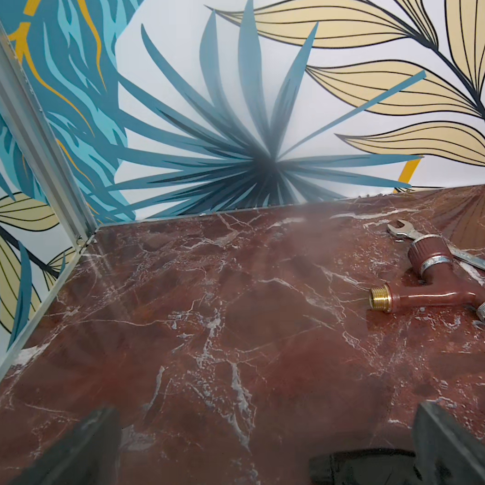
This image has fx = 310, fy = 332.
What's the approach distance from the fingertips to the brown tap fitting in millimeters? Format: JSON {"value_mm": 171}
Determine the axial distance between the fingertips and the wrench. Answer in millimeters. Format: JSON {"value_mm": 280}
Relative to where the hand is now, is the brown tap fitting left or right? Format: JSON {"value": "right"}
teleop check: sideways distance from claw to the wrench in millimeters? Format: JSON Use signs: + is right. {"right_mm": 175}
